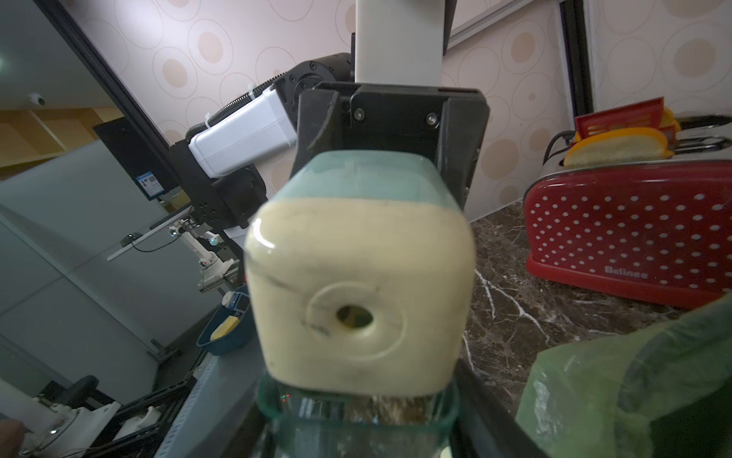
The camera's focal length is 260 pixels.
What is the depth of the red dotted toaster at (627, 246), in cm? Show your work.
Real size: about 18.5 cm
Edge pixels: (627, 164), (627, 297)
Size in pixels = 297 - 164 = 133 px
Depth = focal length * real size / size in pixels = 260 * 18.5 / 133 = 36.2 cm
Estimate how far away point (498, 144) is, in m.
0.71
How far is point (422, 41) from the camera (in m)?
0.14
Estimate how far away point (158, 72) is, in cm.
62.4
